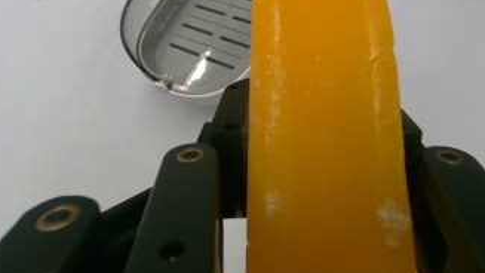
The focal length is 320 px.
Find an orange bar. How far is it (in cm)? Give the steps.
Location: (331, 242)
Edge pixels: (249, 114), (399, 114)
Apparent span = 399 − 249 = 150 px
Physical span ≈ 3.4 cm
Depth = focal length × physical span ÷ apparent span = 320 × 3.4 ÷ 150 = 7.3 cm
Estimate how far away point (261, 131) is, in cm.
7.3
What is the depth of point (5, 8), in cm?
24.5
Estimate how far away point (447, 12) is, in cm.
25.4
